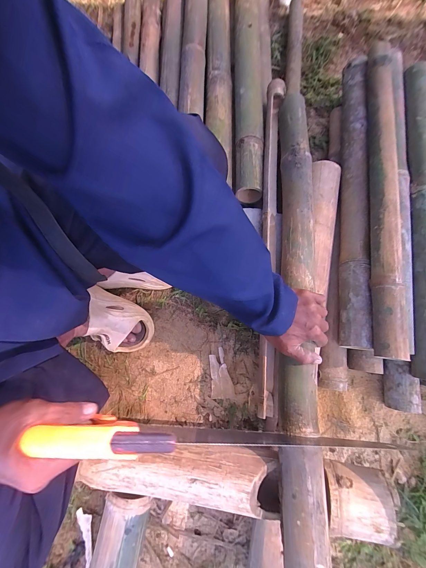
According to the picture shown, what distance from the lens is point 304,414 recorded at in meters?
0.370

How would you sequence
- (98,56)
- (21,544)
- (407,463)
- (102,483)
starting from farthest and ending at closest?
(407,463), (102,483), (21,544), (98,56)

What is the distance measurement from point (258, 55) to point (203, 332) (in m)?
0.746

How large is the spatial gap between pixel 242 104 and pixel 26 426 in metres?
0.712

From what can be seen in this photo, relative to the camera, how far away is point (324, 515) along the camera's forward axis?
1.092 ft

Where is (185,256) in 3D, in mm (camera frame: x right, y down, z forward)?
(-29, -29, 264)

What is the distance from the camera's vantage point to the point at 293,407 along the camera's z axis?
1.237ft

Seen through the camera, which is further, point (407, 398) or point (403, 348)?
point (407, 398)

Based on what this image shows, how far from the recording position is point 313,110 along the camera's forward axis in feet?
2.179

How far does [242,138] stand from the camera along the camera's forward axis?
0.545 metres

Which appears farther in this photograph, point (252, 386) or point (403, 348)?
point (252, 386)

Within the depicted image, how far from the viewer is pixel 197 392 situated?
1.807 feet

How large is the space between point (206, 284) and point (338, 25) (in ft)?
2.726

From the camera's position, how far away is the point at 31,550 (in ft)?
1.049

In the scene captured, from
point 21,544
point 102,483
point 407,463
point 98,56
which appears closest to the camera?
point 98,56

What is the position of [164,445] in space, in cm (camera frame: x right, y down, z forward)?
(-5.3, 17.4, 26.7)

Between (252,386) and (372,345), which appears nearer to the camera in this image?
(372,345)

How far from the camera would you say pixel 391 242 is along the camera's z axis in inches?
16.70

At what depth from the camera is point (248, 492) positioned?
36.9 cm

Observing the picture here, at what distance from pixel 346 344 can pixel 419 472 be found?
294 mm

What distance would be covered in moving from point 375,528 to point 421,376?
0.785ft

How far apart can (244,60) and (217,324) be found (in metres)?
0.741

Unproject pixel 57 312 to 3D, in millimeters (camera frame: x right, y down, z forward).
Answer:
(-205, 38, 325)
